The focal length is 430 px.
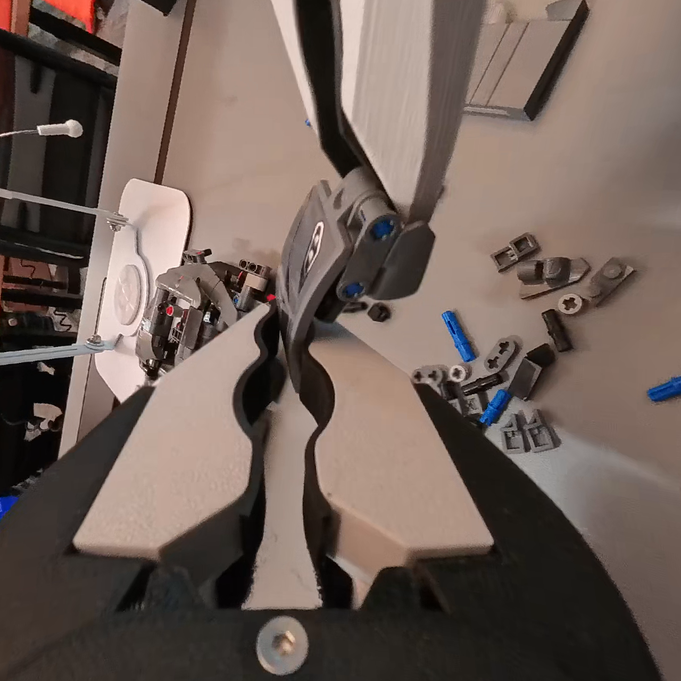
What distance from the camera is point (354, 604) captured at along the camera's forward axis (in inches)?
8.76

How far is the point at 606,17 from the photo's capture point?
0.170 metres

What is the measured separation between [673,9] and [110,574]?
8.78 inches

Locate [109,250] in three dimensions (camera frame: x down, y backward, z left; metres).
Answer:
(-0.107, -0.479, 0.277)

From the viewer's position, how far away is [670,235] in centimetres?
15.5

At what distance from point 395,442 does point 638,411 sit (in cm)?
11.6

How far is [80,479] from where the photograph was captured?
6.8 centimetres

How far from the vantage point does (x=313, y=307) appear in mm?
101

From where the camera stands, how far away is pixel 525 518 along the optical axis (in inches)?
2.80

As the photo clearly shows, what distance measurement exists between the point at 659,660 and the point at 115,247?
513 millimetres

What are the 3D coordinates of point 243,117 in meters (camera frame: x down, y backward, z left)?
(-0.165, -0.314, 0.075)

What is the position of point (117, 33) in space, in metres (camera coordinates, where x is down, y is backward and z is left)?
(-1.782, -2.369, 1.312)

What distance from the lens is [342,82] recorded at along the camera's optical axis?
0.074 metres

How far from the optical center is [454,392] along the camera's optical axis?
19.6 centimetres

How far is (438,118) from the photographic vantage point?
0.073 meters
